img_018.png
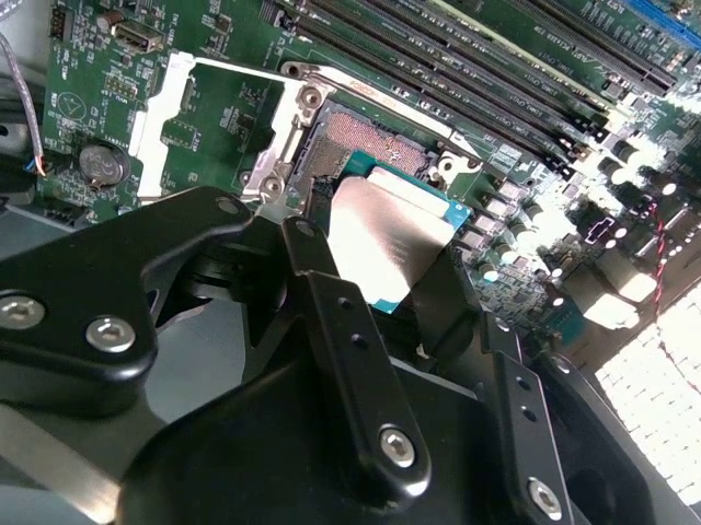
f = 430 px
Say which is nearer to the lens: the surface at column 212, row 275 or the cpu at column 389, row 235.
the surface at column 212, row 275
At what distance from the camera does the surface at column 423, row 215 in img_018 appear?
14.4 centimeters
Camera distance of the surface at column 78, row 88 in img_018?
19.2 centimeters
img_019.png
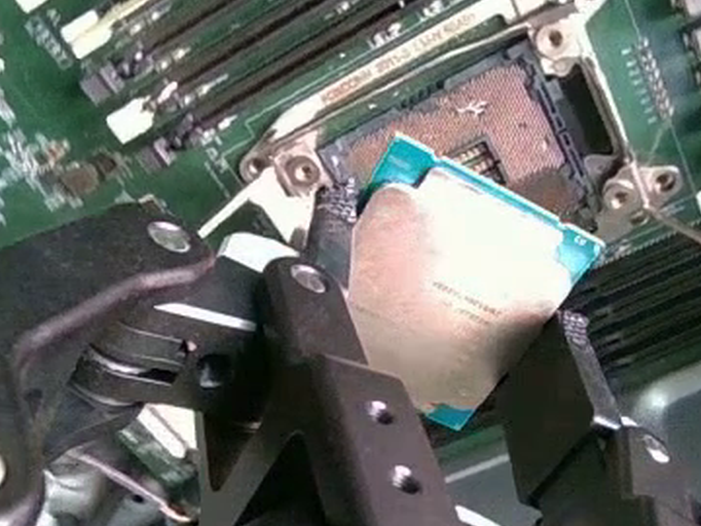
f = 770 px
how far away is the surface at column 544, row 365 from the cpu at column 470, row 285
2.1 centimeters
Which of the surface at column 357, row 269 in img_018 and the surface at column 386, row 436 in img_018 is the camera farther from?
the surface at column 357, row 269 in img_018
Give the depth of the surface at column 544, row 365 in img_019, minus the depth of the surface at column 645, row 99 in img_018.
-4.8 centimeters
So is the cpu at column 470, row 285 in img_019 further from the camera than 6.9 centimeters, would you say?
yep
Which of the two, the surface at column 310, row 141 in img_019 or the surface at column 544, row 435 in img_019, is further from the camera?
the surface at column 310, row 141 in img_019
